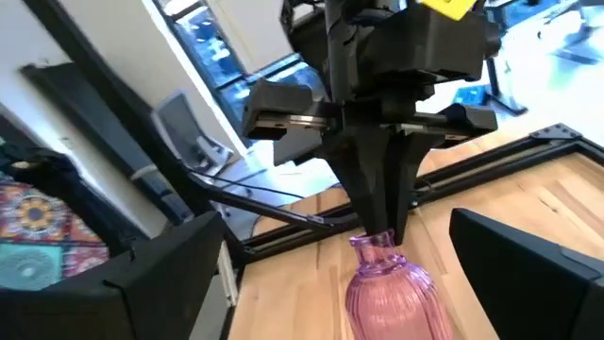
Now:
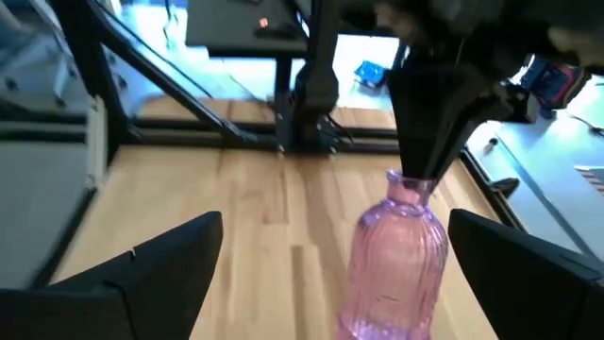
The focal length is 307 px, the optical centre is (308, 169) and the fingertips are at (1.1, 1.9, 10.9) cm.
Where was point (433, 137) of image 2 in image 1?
[368, 193]
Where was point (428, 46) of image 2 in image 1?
[328, 125]
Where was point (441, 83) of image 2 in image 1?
[350, 146]
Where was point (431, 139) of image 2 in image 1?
[368, 195]
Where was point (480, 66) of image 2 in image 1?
[380, 118]
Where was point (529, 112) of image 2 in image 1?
[477, 123]
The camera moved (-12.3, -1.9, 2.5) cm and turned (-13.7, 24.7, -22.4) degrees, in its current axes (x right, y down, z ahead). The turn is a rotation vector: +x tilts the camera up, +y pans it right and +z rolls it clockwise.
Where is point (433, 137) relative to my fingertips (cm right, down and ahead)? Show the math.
Match in image 1: (368, 193)
Lens distortion: small
With the camera's turn undone = (368, 193) rotated by (13.7, -24.7, 22.4) degrees = (237, 115)
Shift in x = 237 − 433 = -196 px
Pixels from centre = 237 − 308 = -71 px
Depth = (focal length × move right − pixels from centre × move ahead) ÷ shift = (307 × (-12.3) − (-71) × 2.5) ÷ (-196) = (-3776.1 − (-177.5)) ÷ (-196) = -3598.6 ÷ (-196) = 18.4 cm
Right of the camera = (x − centre x) × depth ÷ focal length = (433 − 308) × 18.4 ÷ 307 = 7.5 cm
Down from the camera = (y − centre y) × depth ÷ focal length = (137 − 169) × 18.4 ÷ 307 = -1.9 cm
From the fingertips = (right, down, depth) − fingertips = (7.5, -1.9, 18.4) − (1.1, 1.9, 10.9) = (6.4, -3.8, 7.5) cm
Between the fingers? no
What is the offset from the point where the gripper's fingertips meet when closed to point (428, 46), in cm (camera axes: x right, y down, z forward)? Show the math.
Match in image 1: (328, 125)
Lens distortion: small
With the camera's turn undone = (328, 125) rotated by (13.7, -24.7, 22.4) degrees = (224, 27)
Shift in x = 224 − 428 = -204 px
Pixels from centre = 224 − 308 = -84 px
Depth = (focal length × move right − pixels from centre × move ahead) ÷ shift = (307 × (-12.3) − (-84) × 2.5) ÷ (-204) = (-3776.1 − (-210)) ÷ (-204) = -3566.1 ÷ (-204) = 17.5 cm
Right of the camera = (x − centre x) × depth ÷ focal length = (428 − 308) × 17.5 ÷ 307 = 6.8 cm
Down from the camera = (y − centre y) × depth ÷ focal length = (46 − 169) × 17.5 ÷ 307 = -7.0 cm
From the fingertips = (right, down, depth) − fingertips = (6.8, -7.0, 17.5) − (1.1, 1.9, 10.9) = (5.7, -8.9, 6.6) cm
Between the fingers? no
